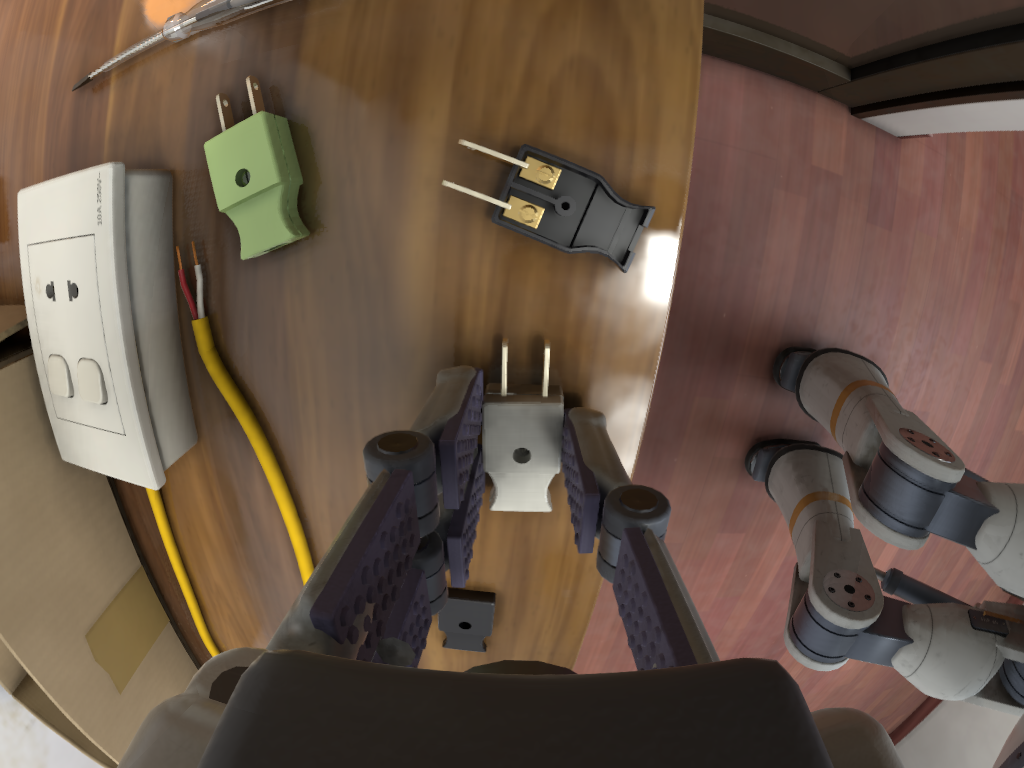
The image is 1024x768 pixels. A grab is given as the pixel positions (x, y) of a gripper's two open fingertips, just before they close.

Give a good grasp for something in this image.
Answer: [[214, 214], [328, 159]]

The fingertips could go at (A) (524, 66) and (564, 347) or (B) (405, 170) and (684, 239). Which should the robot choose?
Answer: B

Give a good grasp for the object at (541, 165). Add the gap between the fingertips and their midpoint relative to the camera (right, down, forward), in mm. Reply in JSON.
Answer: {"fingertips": [[516, 272], [578, 128]], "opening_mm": 48, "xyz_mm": [10, -54, 128]}

